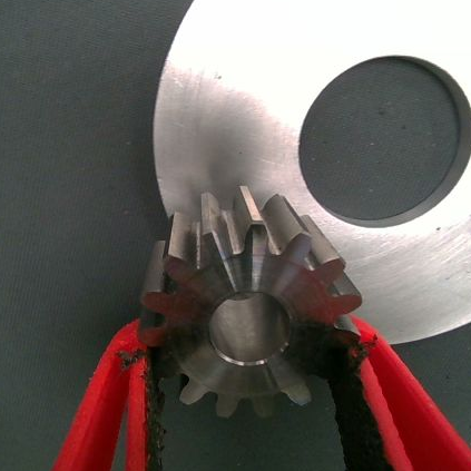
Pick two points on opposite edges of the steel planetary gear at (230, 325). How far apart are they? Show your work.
Real size ≈ 4.4 cm
Edge pixels: (190, 402), (292, 208)
Size in pixels = √((292 − 190)² + (402 − 208)²) = 219 px
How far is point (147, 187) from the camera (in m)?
0.141
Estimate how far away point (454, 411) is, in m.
0.161
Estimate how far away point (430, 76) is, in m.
0.124
